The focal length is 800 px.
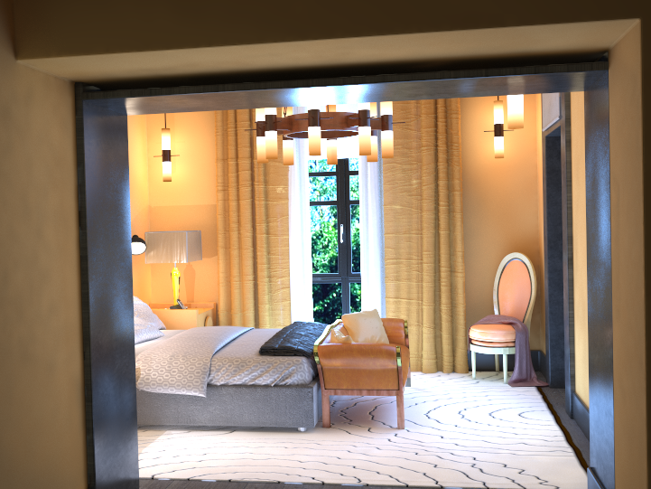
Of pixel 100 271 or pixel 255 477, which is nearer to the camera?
pixel 100 271

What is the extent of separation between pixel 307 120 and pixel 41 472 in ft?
10.5

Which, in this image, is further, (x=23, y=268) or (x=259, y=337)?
(x=259, y=337)

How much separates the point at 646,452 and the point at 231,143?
220 inches

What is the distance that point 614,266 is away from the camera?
3.51 meters

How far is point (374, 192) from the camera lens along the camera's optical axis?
25.5 ft

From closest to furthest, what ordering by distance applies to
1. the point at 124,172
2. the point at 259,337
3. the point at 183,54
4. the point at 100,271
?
1. the point at 183,54
2. the point at 100,271
3. the point at 124,172
4. the point at 259,337

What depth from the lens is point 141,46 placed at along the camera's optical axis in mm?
3249

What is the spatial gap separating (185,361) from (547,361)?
324cm

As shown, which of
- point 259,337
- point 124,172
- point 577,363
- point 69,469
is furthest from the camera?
point 259,337

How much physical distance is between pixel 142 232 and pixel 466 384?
3512mm

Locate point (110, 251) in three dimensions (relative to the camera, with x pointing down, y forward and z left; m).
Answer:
(0.04, 4.17, 1.13)

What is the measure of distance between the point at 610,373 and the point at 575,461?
1.46 metres

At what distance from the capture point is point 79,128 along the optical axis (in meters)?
3.87

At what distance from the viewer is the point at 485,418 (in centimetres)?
592

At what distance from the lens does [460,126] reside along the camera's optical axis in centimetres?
764

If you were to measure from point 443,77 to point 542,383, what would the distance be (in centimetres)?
420

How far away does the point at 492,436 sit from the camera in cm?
545

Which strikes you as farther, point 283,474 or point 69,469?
point 283,474

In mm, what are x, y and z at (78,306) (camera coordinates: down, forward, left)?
(304, 3859, 1207)

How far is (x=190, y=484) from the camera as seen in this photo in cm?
456

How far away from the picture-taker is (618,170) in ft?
11.1

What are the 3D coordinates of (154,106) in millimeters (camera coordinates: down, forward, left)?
(-719, 4134, 888)
